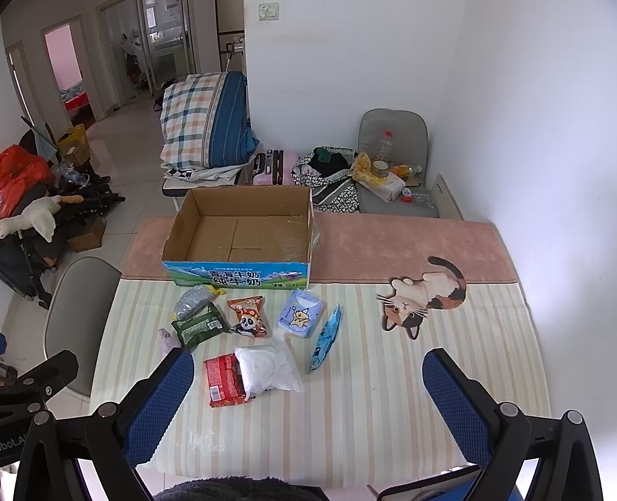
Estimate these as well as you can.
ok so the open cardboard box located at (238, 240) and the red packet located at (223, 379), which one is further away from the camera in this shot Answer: Looks like the open cardboard box.
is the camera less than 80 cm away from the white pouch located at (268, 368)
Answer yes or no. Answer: Yes.
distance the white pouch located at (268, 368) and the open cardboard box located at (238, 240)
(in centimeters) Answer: About 36.8 cm.
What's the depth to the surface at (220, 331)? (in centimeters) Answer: Somewhere near 56.1 cm.
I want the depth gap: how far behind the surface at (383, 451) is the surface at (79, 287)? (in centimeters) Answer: Just about 9.8 cm.
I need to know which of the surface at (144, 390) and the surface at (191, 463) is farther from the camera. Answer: I think the surface at (191, 463).
